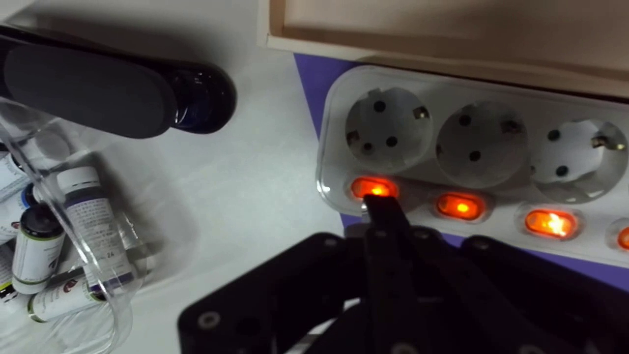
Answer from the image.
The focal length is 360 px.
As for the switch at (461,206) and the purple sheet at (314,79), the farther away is the purple sheet.
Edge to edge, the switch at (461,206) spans 1.3 centimetres.
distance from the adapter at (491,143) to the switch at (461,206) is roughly 3.6 centimetres
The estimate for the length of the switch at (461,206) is 2.3 centimetres.
